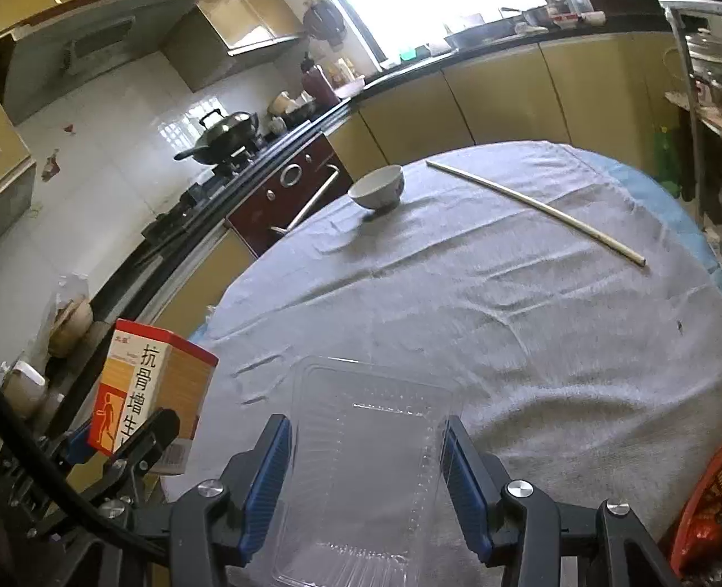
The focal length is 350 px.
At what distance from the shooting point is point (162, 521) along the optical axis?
0.203 ft

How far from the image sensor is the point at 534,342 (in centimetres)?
28.5

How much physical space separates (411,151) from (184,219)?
1.03m

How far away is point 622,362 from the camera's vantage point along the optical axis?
0.22m

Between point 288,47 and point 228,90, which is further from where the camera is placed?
point 288,47

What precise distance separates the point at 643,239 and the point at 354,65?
195.8 cm

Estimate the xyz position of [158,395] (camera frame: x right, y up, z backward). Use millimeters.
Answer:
(-107, -51, -155)

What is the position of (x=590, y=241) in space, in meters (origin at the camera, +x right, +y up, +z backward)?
(0.261, 0.067, -0.334)

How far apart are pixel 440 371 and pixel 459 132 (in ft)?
4.36

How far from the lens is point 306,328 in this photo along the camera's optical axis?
0.49 m

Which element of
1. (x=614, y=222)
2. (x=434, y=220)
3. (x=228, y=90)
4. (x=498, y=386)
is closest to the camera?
(x=498, y=386)

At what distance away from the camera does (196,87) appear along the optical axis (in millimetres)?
1305

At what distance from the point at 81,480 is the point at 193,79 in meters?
1.63

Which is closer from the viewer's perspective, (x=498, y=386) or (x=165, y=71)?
(x=498, y=386)

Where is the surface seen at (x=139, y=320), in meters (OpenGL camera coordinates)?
(-0.438, -0.043, -0.587)

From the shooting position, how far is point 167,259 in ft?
2.14

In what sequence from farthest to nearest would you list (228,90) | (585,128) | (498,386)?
1. (228,90)
2. (585,128)
3. (498,386)

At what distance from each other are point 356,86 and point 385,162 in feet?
1.45

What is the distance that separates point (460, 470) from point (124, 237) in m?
1.34

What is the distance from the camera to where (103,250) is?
973mm

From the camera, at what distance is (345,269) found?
55.5 cm

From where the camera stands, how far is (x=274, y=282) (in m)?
0.67

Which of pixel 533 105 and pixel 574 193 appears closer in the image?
pixel 574 193
